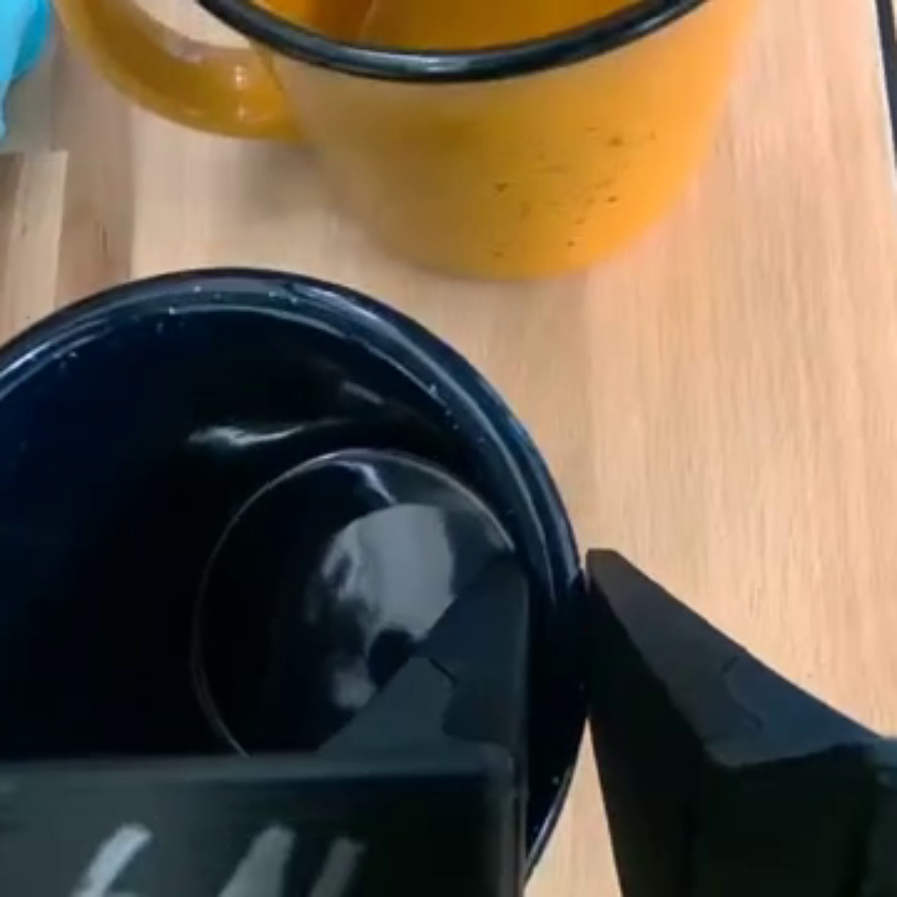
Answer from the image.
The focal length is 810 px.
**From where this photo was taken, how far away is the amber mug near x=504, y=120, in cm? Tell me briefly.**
Approximately 12.2 cm.

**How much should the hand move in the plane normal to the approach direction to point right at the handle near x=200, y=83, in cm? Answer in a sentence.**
The gripper should go 7.5 cm left and 7.0 cm up.

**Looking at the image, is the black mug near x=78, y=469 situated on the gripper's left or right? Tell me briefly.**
The black mug near x=78, y=469? left.

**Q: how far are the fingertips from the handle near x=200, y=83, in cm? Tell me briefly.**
14.8 cm in a straight line.

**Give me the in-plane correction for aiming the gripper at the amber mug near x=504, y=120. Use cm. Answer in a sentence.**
That's 0.7 cm left and 5.9 cm up.

